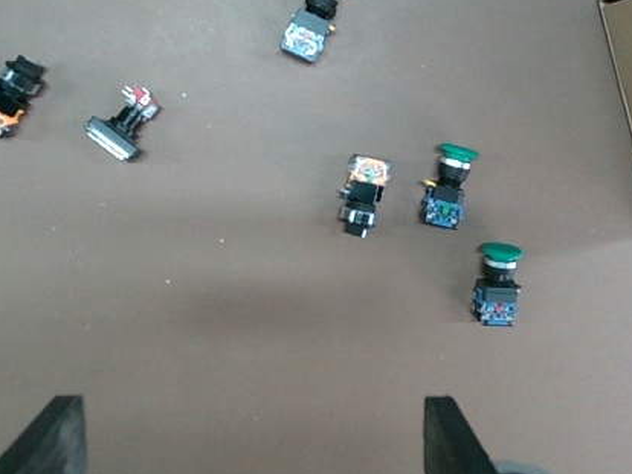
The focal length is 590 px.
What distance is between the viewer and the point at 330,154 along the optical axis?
56.5cm

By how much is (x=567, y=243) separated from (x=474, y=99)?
0.572ft

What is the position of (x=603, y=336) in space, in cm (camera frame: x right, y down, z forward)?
(29.6, 10.1, 62.8)

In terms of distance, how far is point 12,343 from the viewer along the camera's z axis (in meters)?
0.578

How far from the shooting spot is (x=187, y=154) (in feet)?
1.816

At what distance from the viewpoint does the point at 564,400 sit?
2.098 ft

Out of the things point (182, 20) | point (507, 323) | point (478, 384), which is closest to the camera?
point (182, 20)

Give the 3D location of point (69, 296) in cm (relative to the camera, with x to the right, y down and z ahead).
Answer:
(-24.1, 5.8, 57.3)

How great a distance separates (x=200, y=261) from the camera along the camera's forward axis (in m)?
0.576

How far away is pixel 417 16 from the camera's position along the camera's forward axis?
1.787 feet

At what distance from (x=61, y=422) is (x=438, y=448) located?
87 millimetres

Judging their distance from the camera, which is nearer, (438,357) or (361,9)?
(361,9)

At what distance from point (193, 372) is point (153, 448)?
9.2 centimetres

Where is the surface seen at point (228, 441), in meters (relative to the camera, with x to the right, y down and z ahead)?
(-0.090, 0.209, 0.618)

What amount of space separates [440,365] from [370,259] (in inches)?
5.27

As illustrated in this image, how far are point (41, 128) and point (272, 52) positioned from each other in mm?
228

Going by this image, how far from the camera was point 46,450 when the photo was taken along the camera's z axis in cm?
13.0

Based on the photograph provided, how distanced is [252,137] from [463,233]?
0.748 ft

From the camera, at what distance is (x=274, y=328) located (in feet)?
1.959

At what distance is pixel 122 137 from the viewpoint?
20.41 inches

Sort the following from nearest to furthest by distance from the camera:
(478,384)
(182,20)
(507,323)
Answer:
(182,20) → (507,323) → (478,384)

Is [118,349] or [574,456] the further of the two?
[574,456]

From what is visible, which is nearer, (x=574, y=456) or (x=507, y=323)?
(x=507, y=323)
